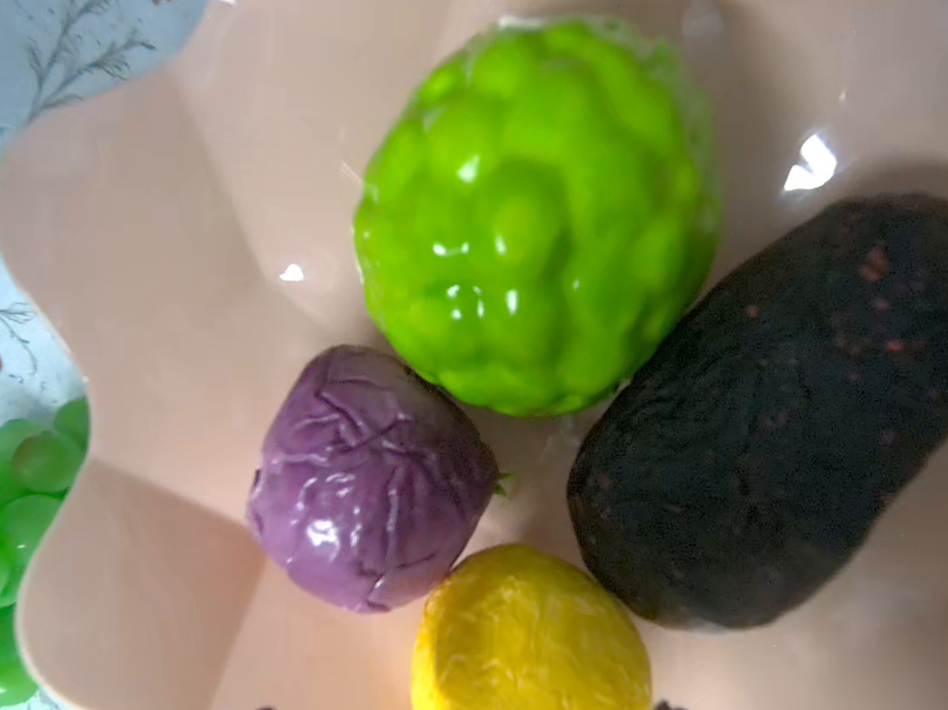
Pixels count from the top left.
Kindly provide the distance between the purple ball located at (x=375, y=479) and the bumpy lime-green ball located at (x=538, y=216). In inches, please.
About 2.1 inches, straight-line.
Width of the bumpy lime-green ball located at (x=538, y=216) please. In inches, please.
2.2 inches
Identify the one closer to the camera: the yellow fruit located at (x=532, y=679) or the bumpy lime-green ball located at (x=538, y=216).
It's the bumpy lime-green ball.
